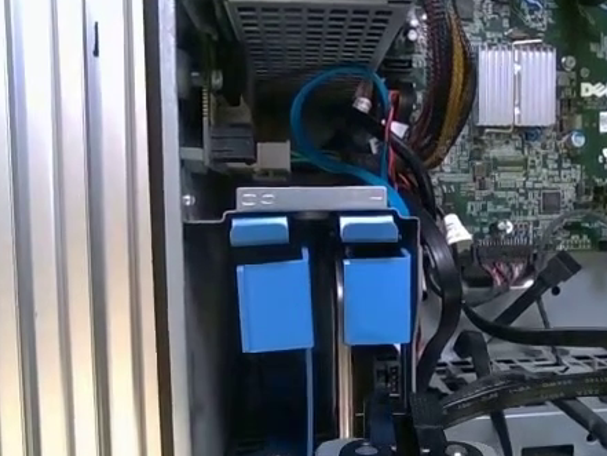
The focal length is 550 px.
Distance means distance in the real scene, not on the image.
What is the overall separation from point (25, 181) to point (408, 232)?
0.237 m

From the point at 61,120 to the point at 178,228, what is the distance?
0.199 m

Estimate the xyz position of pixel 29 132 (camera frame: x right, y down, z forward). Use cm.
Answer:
(-14.8, -5.1, 31.2)

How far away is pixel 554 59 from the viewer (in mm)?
285

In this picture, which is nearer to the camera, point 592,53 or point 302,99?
point 302,99

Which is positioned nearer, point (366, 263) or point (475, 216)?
point (366, 263)

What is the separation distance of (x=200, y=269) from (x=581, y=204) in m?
0.230

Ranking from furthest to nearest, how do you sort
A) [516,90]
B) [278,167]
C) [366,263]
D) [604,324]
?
[604,324] → [516,90] → [278,167] → [366,263]

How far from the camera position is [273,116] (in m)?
0.247

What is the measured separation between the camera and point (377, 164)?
218 mm

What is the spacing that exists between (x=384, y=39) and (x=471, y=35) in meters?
0.135

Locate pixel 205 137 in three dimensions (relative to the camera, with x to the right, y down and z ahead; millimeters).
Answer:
(-30, -28, 173)

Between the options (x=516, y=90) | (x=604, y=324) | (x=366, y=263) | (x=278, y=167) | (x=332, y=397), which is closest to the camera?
(x=366, y=263)

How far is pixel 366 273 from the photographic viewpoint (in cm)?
16.1

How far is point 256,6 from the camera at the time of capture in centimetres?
15.4

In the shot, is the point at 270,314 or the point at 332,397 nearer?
the point at 270,314

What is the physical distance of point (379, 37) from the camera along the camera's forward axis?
0.180m

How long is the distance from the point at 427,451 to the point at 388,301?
0.053 meters

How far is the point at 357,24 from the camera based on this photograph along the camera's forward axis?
167 millimetres

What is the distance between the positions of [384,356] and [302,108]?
11.0cm

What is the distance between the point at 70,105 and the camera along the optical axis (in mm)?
312

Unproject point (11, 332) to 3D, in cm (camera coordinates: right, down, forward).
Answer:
(-16.1, 5.8, 31.5)

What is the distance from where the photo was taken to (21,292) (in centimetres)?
31.4
